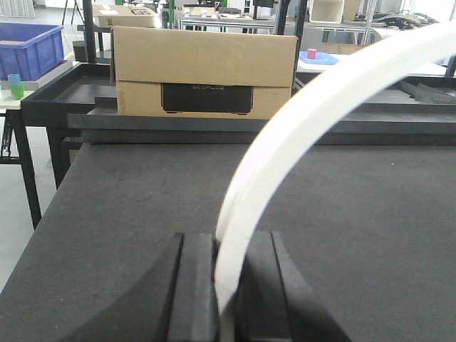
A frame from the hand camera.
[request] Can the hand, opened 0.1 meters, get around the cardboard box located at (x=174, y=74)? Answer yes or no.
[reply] no
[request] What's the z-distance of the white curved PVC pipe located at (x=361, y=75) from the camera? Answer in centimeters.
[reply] approximately 8.1 centimeters
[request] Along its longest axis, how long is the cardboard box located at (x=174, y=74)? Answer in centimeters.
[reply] approximately 44.8 centimeters
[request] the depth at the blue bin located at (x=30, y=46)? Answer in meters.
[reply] approximately 1.372 meters
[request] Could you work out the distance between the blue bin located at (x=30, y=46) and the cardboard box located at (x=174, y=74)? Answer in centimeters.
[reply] approximately 81.6 centimeters
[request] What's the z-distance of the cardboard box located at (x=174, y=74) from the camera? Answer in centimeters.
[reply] approximately 88.6 centimeters
